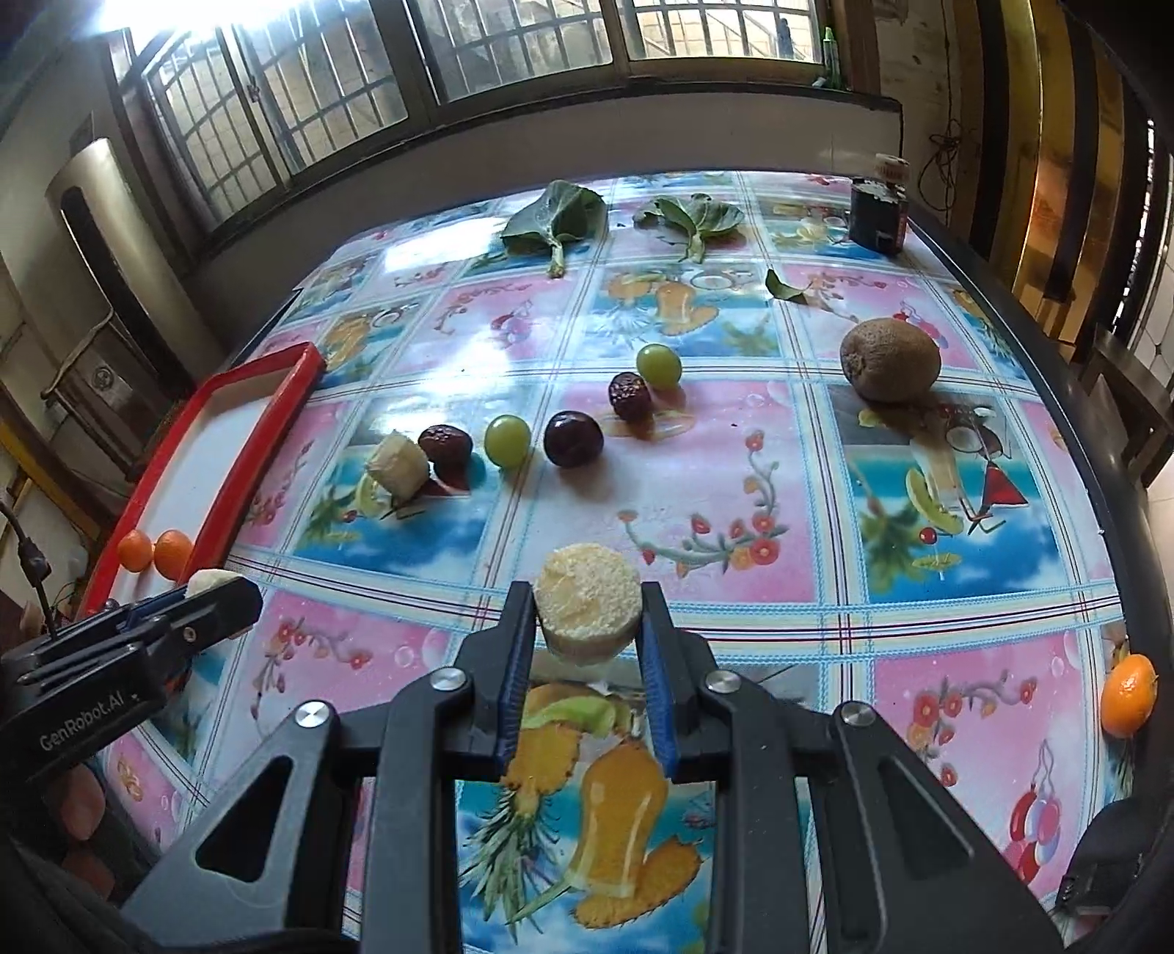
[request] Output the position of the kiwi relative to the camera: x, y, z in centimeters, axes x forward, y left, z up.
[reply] (17.6, -15.0, 5.9)
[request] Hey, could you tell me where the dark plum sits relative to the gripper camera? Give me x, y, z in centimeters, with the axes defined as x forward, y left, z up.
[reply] (20.4, 0.4, 2.1)
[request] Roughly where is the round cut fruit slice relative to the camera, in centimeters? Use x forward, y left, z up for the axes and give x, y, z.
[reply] (10.9, -0.2, -3.0)
